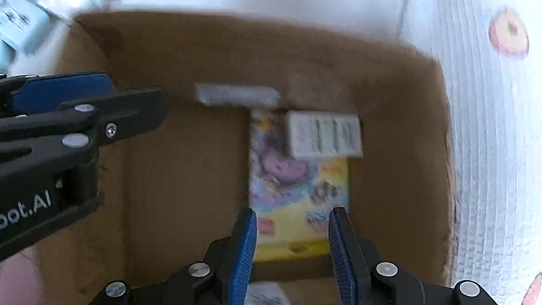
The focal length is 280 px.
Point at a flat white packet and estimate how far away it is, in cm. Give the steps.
Pixel: (236, 95)
Opposite edges: (194, 93), (280, 98)
Size in the image = √((280 - 194)² + (98 - 93)²) = 86 px
Physical size ≈ 8.7 cm
Depth = focal length × physical size / size in the image = 280 × 8.7 / 86 = 28.3 cm
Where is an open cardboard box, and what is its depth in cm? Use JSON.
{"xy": [160, 181], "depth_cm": 28.6}
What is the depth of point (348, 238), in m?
0.095
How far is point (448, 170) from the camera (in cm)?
21.2
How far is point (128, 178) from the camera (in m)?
0.278
